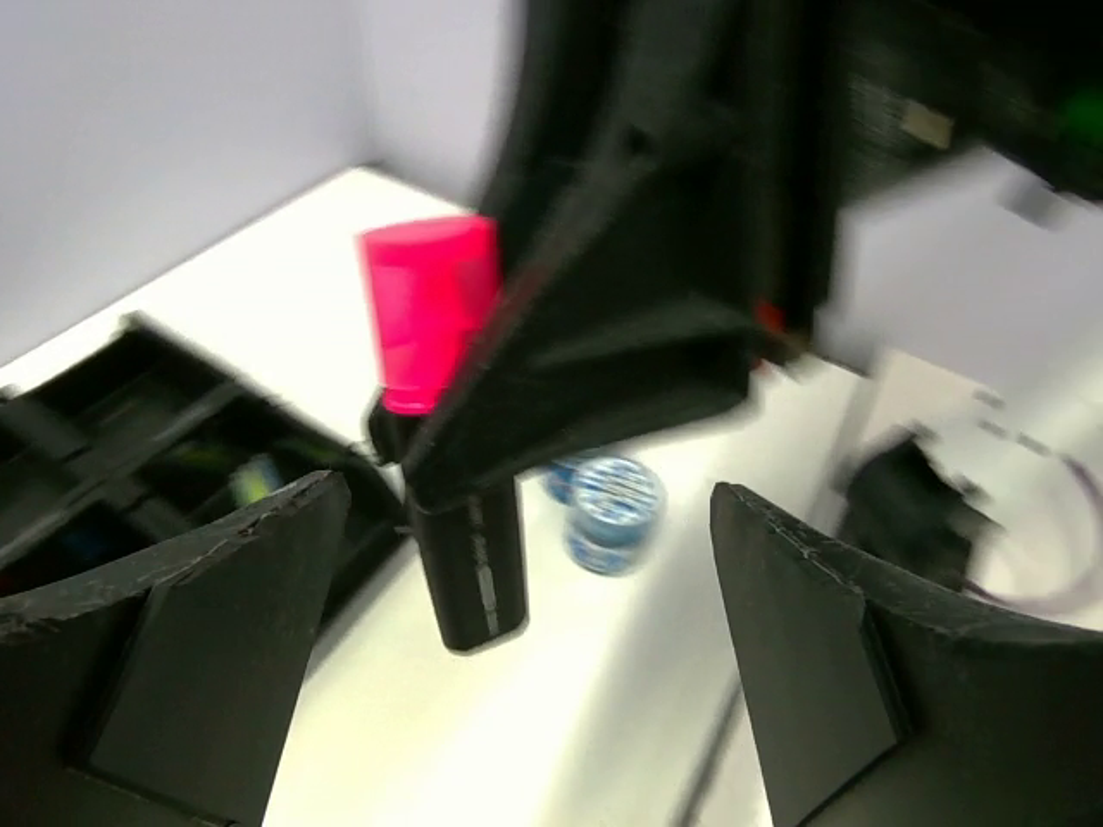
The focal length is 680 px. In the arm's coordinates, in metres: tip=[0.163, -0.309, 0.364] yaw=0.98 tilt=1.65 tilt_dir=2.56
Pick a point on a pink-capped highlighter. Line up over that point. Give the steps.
Pink-capped highlighter: pixel (431, 271)
Going straight down, the gripper lands at: (523, 495)
Error right in the image ~ -0.021 m
Error up in the image ~ 0.017 m
Image right, in the arm's axes = (cos(yaw), sin(yaw)) = (cos(0.98), sin(0.98)) = (0.557, 0.830)
Image up, in the arm's axes = (-sin(yaw), cos(yaw)) = (-0.830, 0.557)
Move = error right * image right + error up * image up = -0.021 * (0.557, 0.830) + 0.017 * (-0.830, 0.557) = (-0.026, -0.008) m
New position = tip + move = (0.163, -0.309) + (-0.026, -0.008) = (0.137, -0.317) m
Distance to move = sqrt((-0.026)**2 + (-0.008)**2) = 0.027 m
Lined up to begin with (within 0.02 m)? 0.027 >= 0.02, so no
